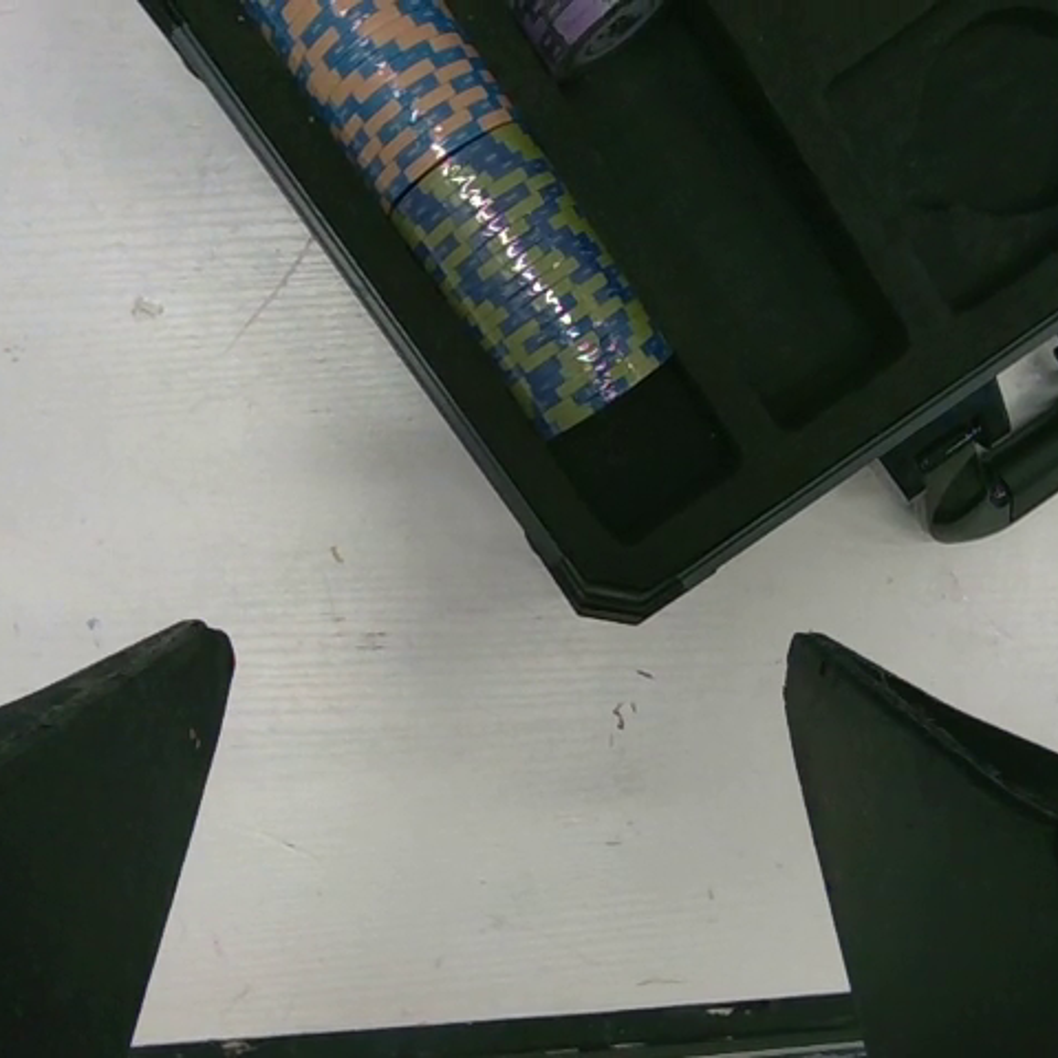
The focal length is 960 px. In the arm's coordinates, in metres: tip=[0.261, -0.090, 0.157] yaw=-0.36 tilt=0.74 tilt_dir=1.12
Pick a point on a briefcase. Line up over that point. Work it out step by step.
Briefcase: at (840, 265)
Spot straight below the gripper: (483, 523)
Offset right in the image ≈ 0.093 m
Offset up in the image ≈ 0.073 m
Image right, in the arm's axes = (cos(yaw), sin(yaw)) = (cos(-0.36), sin(-0.36)) = (0.936, -0.352)
Image up, in the arm's axes = (-sin(yaw), cos(yaw)) = (0.352, 0.936)
Move = offset right × image right + offset up × image up = 0.093 × (0.936, -0.352) + 0.073 × (0.352, 0.936) = (0.113, 0.036) m
New position = tip + move = (0.261, -0.090) + (0.113, 0.036) = (0.374, -0.054) m
Distance to move = √(0.113² + 0.036²) = 0.119 m
Already lined up (within 0.02 m)? 0.119 ≥ 0.02, so no
